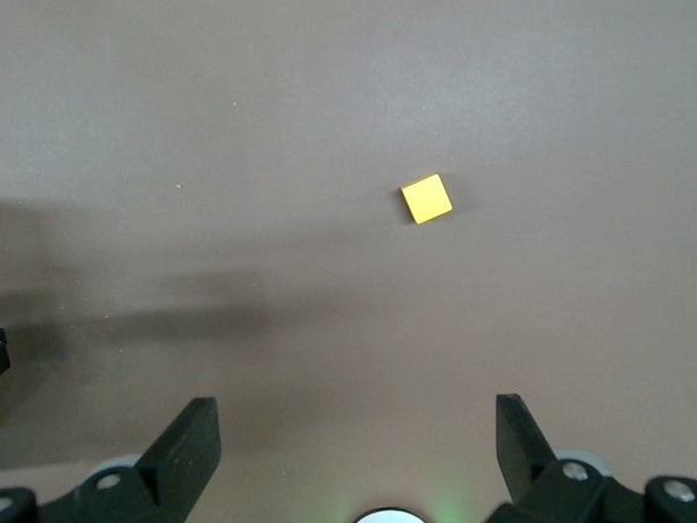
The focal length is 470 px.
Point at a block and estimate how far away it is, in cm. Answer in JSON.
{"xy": [426, 198], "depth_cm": 61.6}
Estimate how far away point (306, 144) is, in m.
0.64
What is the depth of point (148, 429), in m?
0.70
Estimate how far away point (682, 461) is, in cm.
72.2
